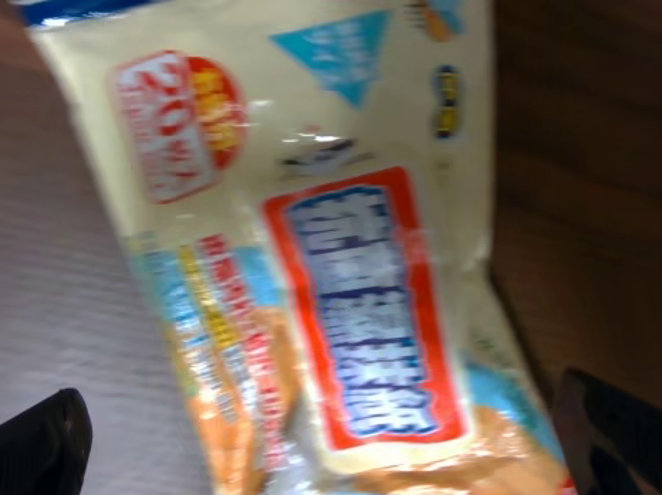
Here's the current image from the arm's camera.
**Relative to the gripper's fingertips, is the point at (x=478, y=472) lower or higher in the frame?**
lower

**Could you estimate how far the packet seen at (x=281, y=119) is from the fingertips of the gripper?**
8.3 cm

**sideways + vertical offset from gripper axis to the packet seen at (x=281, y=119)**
0.8 cm to the left / 5.1 cm up

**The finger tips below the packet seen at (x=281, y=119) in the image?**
yes

